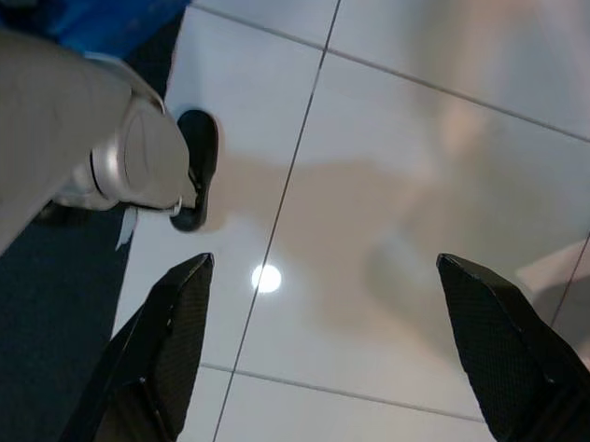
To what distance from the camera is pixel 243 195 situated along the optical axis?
662mm

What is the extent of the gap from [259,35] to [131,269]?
0.454m

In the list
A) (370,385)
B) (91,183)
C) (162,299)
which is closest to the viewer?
(162,299)

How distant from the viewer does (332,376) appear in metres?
0.748

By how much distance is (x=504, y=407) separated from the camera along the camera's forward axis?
80 mm

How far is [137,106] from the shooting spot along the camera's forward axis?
263mm

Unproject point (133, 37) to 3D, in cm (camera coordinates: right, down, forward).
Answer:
(-25.4, -28.7, 57.8)

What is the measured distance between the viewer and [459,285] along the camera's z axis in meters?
0.101

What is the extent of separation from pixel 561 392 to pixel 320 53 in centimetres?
64.3

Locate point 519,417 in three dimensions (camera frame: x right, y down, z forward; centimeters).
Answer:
(4.5, 3.9, 7.5)

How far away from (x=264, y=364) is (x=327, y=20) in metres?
0.630

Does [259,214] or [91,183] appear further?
[259,214]

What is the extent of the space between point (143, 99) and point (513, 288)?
0.270 metres

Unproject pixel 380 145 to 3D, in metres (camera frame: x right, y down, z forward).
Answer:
(0.152, -0.135, 0.669)

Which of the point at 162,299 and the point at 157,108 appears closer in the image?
the point at 162,299

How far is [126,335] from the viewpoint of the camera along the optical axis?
76 mm

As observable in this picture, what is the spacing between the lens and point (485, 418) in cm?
8.8

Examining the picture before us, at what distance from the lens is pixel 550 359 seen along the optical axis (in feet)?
0.232

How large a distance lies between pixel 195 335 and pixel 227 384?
0.697 metres

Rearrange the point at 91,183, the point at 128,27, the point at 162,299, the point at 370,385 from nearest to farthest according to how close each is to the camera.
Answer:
1. the point at 162,299
2. the point at 91,183
3. the point at 128,27
4. the point at 370,385

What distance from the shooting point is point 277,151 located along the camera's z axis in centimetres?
65.1

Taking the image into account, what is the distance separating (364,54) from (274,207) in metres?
0.306

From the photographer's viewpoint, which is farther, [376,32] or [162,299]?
[376,32]
